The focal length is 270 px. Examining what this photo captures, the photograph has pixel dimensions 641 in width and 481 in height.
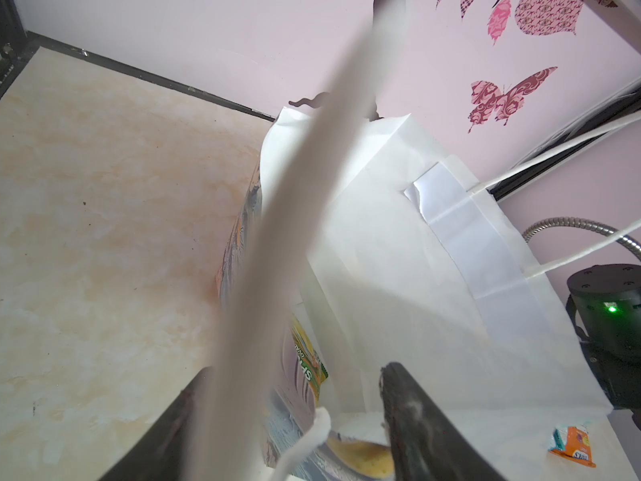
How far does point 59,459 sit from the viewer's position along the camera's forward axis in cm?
22.1

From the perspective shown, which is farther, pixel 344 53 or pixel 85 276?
pixel 344 53

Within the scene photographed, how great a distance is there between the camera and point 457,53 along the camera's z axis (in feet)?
1.796

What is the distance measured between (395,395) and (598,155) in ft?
3.180

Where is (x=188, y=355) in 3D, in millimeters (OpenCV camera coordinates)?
(-151, 123, 300)

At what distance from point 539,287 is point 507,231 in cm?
3.9

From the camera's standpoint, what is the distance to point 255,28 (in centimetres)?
44.2

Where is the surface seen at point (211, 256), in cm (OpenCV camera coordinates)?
(-15.2, 2.0, 36.1)

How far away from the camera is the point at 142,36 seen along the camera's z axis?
418 mm

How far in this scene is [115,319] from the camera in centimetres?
27.9

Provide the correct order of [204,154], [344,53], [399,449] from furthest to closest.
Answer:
[344,53]
[204,154]
[399,449]

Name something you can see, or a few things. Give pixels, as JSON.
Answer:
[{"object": "green-edged packet", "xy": [308, 358]}]

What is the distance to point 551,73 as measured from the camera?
0.618m

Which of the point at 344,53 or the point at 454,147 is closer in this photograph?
the point at 344,53

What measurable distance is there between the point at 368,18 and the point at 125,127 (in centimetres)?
44.1

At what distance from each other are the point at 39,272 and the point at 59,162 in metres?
0.142

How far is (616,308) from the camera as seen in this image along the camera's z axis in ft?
0.859

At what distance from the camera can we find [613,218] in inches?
27.42
